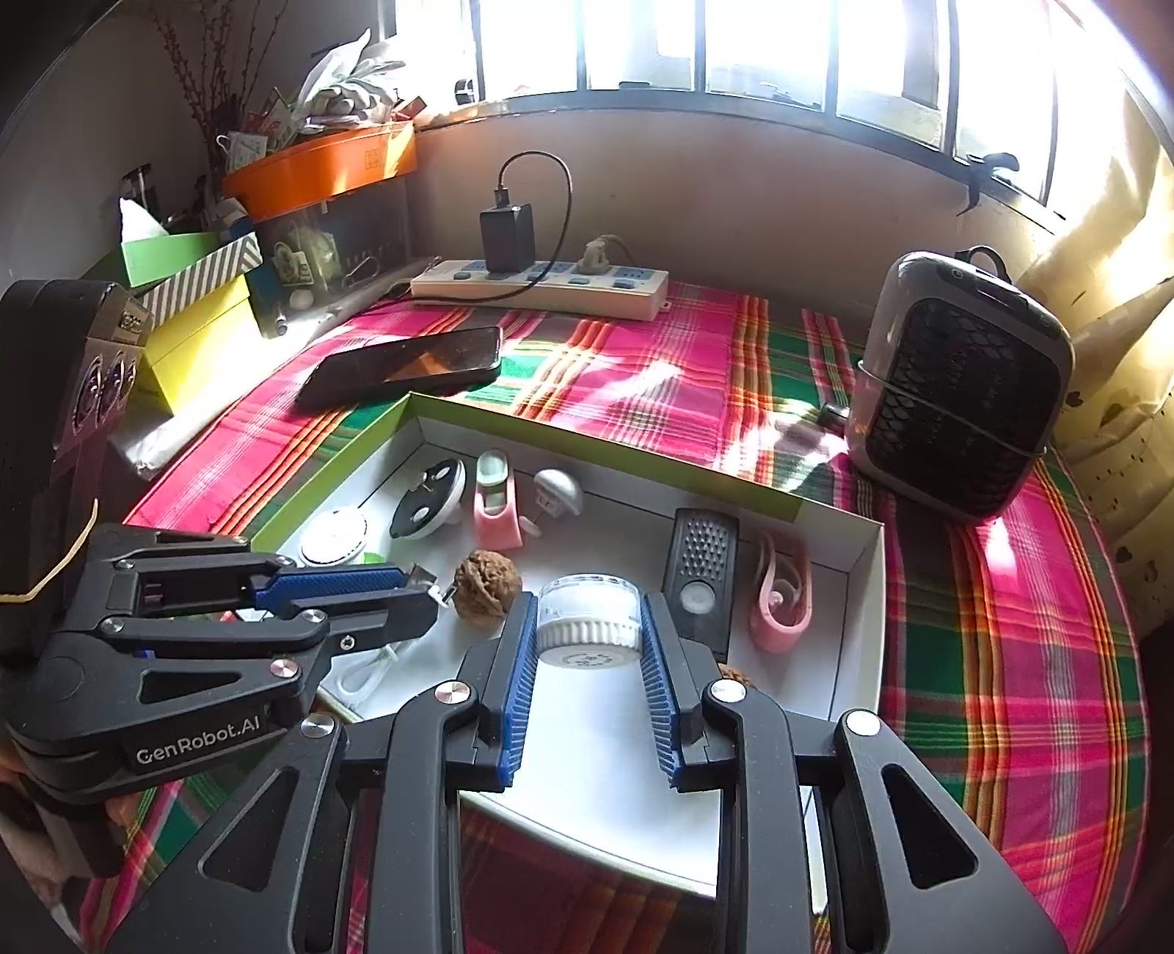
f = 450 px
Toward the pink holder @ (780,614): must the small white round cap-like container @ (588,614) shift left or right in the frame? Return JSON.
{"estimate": "right"}
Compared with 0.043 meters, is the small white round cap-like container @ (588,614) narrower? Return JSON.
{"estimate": true}
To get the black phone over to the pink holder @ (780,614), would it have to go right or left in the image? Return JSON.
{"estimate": "right"}
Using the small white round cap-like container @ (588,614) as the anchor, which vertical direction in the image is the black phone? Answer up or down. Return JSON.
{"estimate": "up"}
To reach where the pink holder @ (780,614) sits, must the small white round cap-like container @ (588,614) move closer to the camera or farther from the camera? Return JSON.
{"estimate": "farther"}
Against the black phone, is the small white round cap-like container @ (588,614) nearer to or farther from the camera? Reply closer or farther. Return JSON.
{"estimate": "closer"}
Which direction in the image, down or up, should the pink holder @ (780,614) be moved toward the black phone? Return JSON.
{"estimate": "up"}
